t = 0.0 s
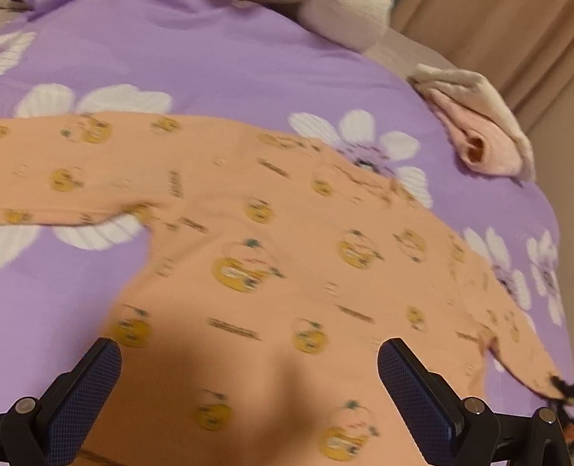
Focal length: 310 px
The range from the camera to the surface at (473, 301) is 30.9 centimeters.
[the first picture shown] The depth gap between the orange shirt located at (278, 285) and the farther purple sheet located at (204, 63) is 13.7 centimeters.
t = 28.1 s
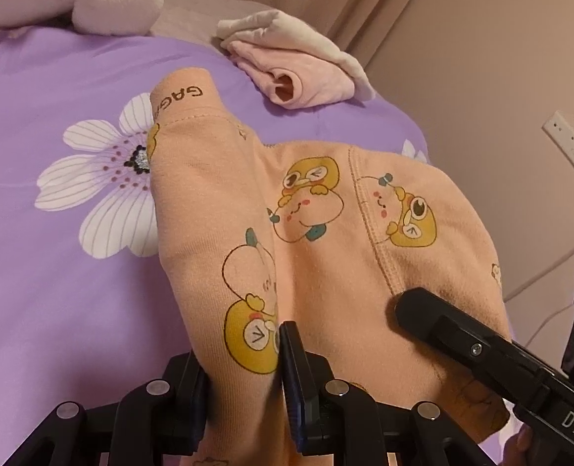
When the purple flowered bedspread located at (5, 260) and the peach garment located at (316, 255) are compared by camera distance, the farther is the purple flowered bedspread.
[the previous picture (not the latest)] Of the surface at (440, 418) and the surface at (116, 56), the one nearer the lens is the surface at (440, 418).
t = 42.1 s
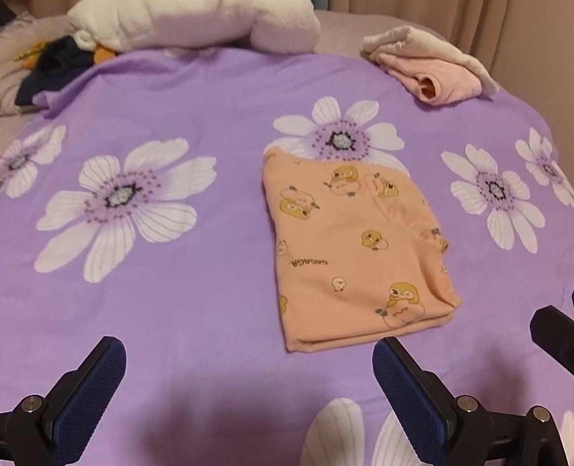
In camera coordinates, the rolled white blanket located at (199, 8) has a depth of 40.9 centimeters.
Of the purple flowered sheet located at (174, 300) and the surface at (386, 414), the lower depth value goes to the surface at (386, 414).
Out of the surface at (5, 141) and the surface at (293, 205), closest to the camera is the surface at (293, 205).
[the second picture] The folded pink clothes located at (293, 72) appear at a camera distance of 43.1 centimeters.
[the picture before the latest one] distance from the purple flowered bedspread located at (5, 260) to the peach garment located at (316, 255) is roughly 24.1 centimeters
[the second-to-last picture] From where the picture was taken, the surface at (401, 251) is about 12.8 centimeters away.
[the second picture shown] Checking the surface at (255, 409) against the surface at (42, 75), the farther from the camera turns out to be the surface at (42, 75).
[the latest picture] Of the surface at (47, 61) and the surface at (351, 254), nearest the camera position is the surface at (351, 254).
